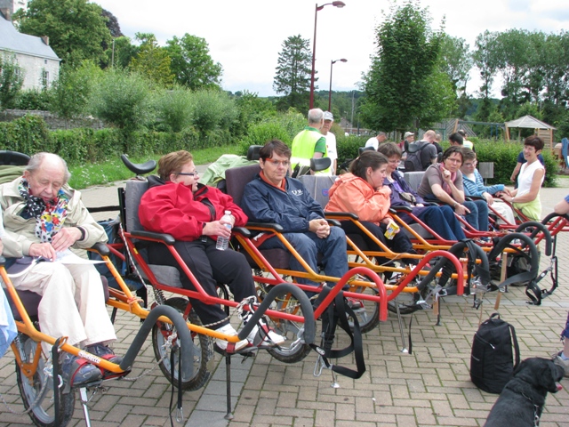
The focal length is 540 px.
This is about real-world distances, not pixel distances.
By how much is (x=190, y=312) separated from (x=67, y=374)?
1051 millimetres

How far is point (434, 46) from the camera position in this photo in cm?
1855

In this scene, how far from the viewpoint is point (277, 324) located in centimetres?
426

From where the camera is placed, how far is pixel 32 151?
56.8 feet

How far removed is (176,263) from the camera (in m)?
3.85

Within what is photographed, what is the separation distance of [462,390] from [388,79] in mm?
16319

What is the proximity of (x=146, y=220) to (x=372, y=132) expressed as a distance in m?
21.7

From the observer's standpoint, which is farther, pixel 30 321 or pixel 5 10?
pixel 5 10

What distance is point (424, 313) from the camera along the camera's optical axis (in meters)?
5.62

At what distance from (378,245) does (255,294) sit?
5.38 feet

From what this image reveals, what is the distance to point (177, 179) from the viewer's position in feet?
13.6

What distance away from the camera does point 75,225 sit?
12.2 feet

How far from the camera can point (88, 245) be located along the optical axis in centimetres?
371

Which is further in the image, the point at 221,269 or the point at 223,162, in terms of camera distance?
the point at 223,162

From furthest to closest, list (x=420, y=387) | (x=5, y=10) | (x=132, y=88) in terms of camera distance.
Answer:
(x=5, y=10) > (x=132, y=88) > (x=420, y=387)

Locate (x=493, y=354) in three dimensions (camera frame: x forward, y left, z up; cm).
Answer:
(380, -147, -99)

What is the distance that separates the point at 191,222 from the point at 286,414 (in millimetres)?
1475

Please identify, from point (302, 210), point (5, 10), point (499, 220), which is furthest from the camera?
point (5, 10)

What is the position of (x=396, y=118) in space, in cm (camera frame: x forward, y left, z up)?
(1969, -406, 344)

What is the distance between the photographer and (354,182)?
5.33m

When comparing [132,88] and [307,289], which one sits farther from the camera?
[132,88]

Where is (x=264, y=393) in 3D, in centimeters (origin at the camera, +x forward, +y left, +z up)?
(375, 14, -125)

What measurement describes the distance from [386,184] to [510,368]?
8.36ft
